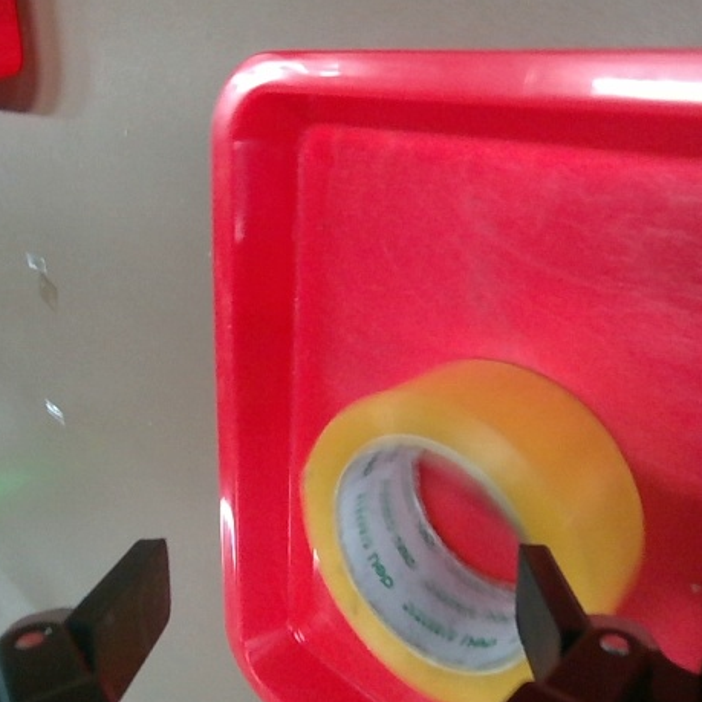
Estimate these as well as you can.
Wrist camera up/down from the gripper's centerline toward the red tray seen at (640, 228): up
end effector tip to the tape seen at (436, 621) distance: 0.070 meters
the red tray seen at (640, 228) sideways correction: right by 0.085 meters
